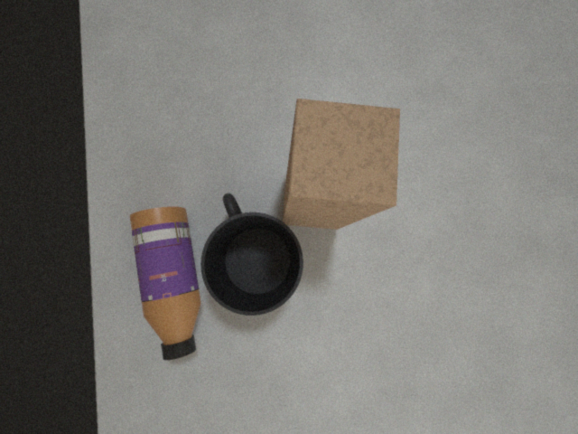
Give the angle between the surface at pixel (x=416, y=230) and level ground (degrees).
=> approx. 0°
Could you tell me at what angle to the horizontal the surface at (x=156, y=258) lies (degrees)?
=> approx. 3°
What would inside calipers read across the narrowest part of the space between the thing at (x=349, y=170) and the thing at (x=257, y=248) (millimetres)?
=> approx. 5 millimeters
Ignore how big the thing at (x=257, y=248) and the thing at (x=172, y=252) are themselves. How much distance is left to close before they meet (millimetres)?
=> approx. 20 millimeters
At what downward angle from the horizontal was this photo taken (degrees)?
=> approx. 83°
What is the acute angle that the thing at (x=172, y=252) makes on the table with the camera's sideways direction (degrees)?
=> approx. 79°
